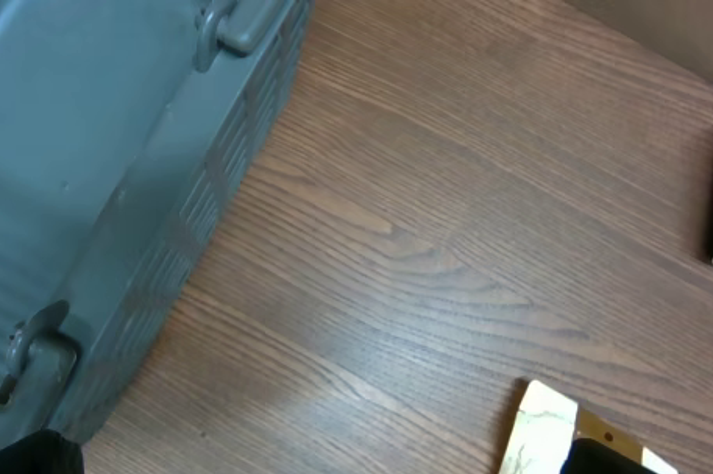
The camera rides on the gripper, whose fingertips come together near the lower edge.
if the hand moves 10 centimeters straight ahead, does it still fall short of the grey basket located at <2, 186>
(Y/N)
Y
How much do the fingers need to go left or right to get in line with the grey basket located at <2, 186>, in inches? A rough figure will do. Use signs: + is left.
+10
